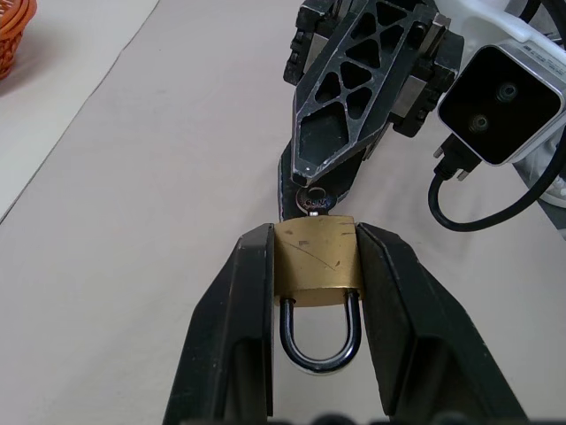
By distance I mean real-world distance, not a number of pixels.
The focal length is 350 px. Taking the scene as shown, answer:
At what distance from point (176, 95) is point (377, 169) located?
217 mm

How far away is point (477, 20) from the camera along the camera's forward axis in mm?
128

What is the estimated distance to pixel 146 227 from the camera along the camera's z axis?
9.48 inches

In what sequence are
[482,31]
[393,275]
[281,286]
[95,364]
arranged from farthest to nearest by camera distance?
[95,364] → [482,31] → [281,286] → [393,275]

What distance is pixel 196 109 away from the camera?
337 millimetres

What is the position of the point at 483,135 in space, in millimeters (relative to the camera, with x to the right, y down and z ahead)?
(86, -33, 148)

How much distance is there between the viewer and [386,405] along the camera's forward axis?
7.5cm

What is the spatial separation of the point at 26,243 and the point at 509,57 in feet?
0.950

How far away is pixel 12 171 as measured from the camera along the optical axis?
0.285m

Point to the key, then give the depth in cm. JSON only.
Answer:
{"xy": [312, 201], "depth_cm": 10.8}

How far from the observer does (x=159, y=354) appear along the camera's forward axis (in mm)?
184

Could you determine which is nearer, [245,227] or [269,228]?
[269,228]

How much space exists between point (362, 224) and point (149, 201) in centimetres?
19.7

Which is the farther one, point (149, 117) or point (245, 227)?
point (149, 117)

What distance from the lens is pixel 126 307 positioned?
20.1cm

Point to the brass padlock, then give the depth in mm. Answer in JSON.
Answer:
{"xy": [316, 260], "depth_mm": 95}

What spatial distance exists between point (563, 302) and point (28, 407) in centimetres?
29.5

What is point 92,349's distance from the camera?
186mm

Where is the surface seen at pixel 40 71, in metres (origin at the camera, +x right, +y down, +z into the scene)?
(-0.281, -0.166, 0.399)
